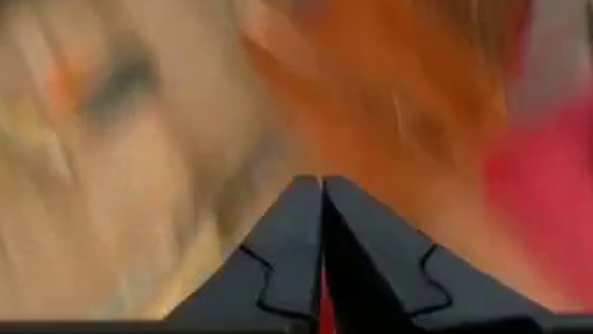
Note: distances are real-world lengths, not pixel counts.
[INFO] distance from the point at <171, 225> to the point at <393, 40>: 259 mm.
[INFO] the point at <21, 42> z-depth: 616 mm.
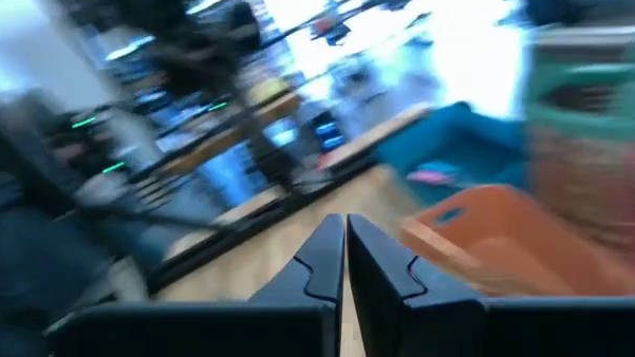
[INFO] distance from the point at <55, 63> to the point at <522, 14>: 3831 mm.
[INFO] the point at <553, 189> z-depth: 337 mm.
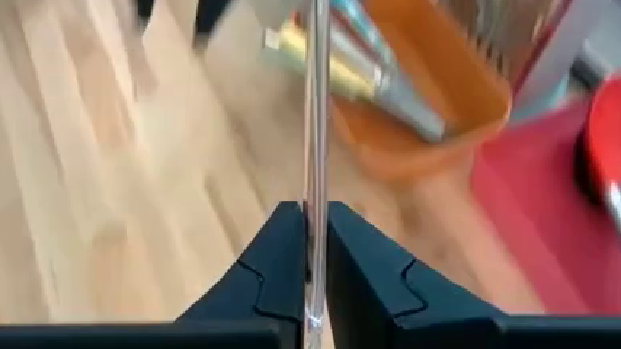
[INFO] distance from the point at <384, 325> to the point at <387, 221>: 402 mm.
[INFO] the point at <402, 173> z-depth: 438 mm.
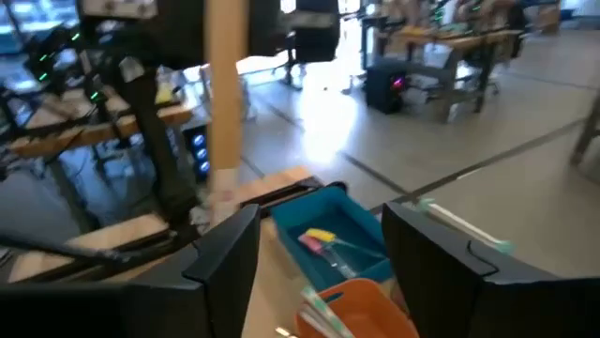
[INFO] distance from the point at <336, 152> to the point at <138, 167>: 1753 mm.
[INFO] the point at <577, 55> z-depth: 4772 mm.
